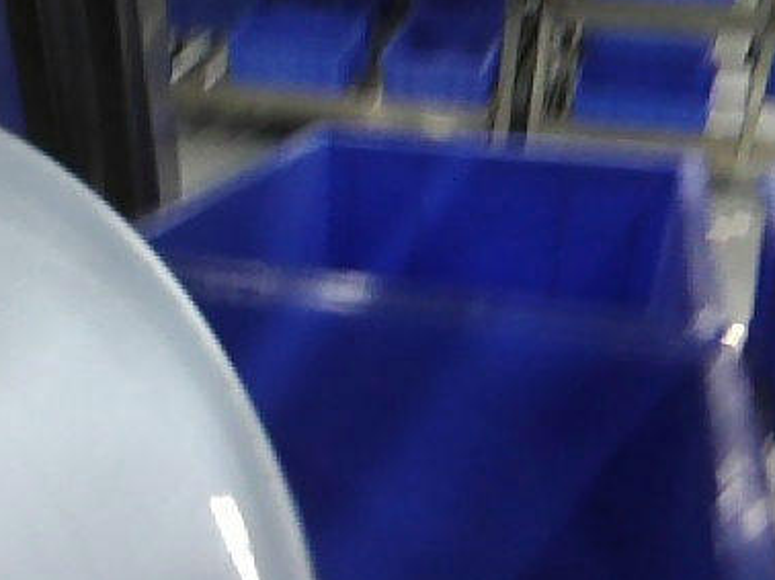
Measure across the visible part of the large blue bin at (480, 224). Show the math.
True size ≈ 36.6 cm
Edge pixels: (201, 196), (705, 247)
Size in the image = √((705 − 201)² + (247 − 196)²) = 507 px
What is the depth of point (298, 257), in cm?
88.5
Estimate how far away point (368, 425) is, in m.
0.52
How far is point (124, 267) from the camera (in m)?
0.15
